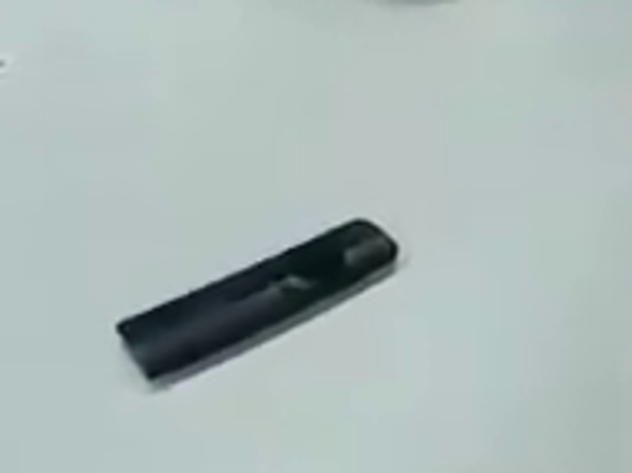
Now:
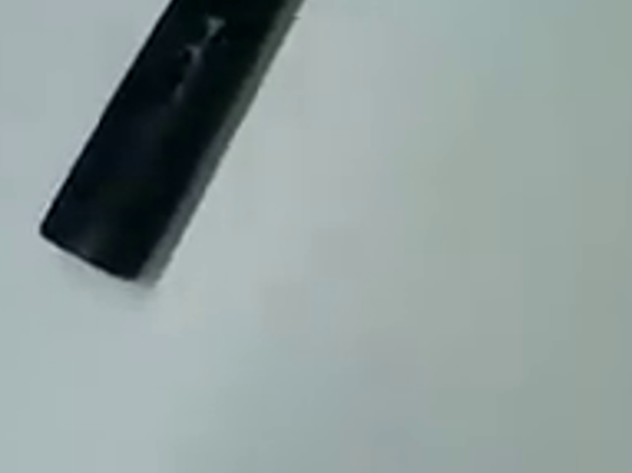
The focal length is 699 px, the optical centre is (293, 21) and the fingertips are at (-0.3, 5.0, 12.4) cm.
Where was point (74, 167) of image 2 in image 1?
[160, 306]
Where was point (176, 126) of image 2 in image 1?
[234, 318]
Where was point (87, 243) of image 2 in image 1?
[139, 349]
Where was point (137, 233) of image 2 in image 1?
[171, 359]
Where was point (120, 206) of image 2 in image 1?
[170, 341]
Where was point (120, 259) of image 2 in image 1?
[152, 367]
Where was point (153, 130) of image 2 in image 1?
[218, 314]
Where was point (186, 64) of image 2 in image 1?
[261, 291]
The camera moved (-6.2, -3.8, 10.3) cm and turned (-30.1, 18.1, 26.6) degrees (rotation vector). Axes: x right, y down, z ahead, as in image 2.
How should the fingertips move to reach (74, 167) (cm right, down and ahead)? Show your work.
In image 1: (160, 306)
Lens distortion: too large to triangulate
Depth: about 22.2 cm
Right of the camera: about -7.3 cm
Down from the camera: about 4.9 cm
From the fingertips = (right, down, depth) - fingertips = (-7.3, 4.9, 22.2) - (-0.3, 5.0, 12.4) = (-7.0, -0.1, 9.8) cm
Would closing now pinch that exact spot? no
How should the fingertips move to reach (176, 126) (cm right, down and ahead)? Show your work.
In image 1: (234, 318)
Lens distortion: too large to triangulate
Depth: about 22.2 cm
Right of the camera = (x - centre x) * depth / focal length = (176 - 293) * 22.2 / 699 = -3.7 cm
Down from the camera = (y - centre y) * depth / focal length = (126 - 21) * 22.2 / 699 = 3.3 cm
From the fingertips = (right, down, depth) - fingertips = (-3.7, 3.3, 22.2) - (-0.3, 5.0, 12.4) = (-3.4, -1.7, 9.8) cm
Would closing now pinch that exact spot? no
